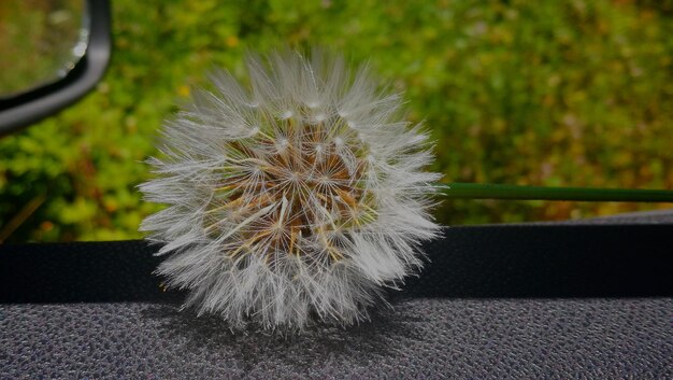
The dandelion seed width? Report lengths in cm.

4.5 cm

